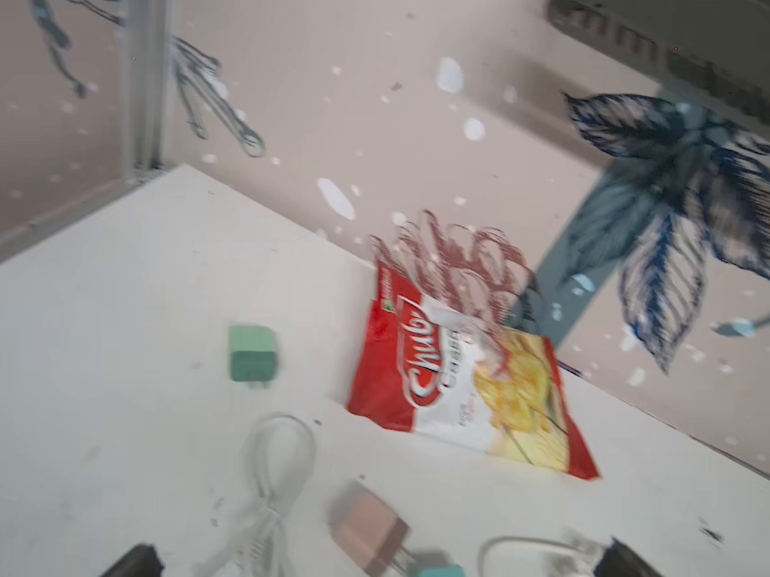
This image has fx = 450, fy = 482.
### Suppose this photo were printed on window glass so it reads correctly from indoors. Seen from indoors, is the green plug at x=252, y=352 to the left or right of the pink plug at x=372, y=535?
left

### If the gripper ignored the item closer to the image's top edge, which of the pink plug at x=372, y=535 or the green plug at x=252, y=352 would it pick?
the pink plug

### Which arrow key, right or left, moves a cursor on this image from the green plug at x=252, y=352 toward the pink plug at x=372, y=535?
right

